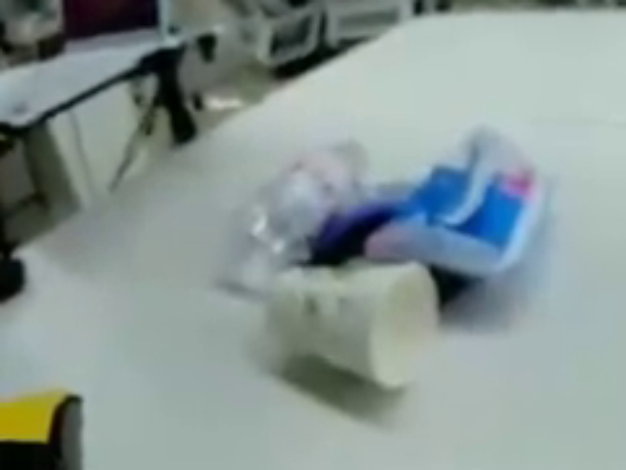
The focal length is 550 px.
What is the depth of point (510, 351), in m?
0.311
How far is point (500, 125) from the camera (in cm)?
61.8
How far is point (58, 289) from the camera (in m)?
0.460
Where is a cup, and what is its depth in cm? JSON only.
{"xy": [362, 320], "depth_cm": 27.7}
